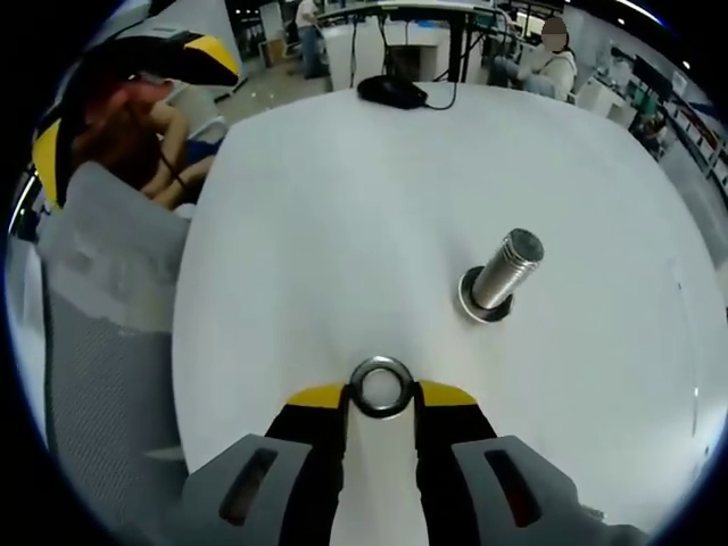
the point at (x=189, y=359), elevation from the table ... 0.0 cm
